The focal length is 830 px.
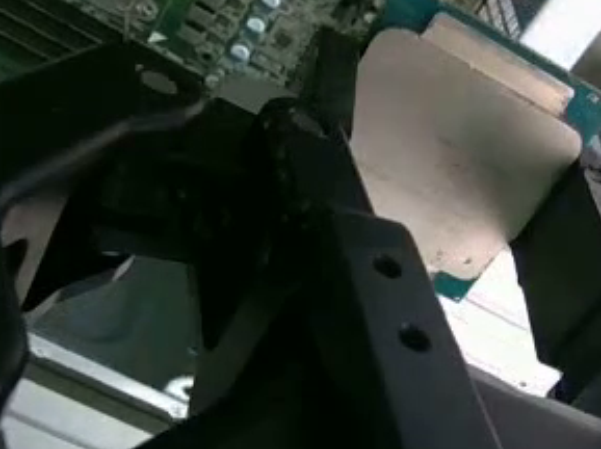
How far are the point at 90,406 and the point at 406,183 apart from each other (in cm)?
19.1

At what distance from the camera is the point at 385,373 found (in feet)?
0.23

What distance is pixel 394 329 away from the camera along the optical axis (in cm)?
7.7

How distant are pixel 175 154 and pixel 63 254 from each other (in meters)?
0.02

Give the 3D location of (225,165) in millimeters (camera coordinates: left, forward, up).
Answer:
(9, 107, 8)

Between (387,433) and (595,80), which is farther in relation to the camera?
(595,80)

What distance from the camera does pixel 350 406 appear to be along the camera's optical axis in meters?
0.07

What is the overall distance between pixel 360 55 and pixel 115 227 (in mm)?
54

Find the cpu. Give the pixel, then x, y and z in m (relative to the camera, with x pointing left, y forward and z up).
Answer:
(464,150), at (-0.029, 0.142, 0.013)

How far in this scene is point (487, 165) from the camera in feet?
0.47

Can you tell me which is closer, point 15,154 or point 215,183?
point 15,154

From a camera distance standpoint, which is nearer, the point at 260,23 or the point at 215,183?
the point at 215,183

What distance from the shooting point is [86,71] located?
0.10 meters

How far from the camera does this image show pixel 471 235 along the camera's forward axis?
0.497 ft

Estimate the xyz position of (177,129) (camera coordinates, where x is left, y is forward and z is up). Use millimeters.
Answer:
(15, 105, 12)

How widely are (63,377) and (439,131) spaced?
197 mm

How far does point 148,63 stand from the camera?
0.354 feet

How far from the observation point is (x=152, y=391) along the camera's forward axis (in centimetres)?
29.4
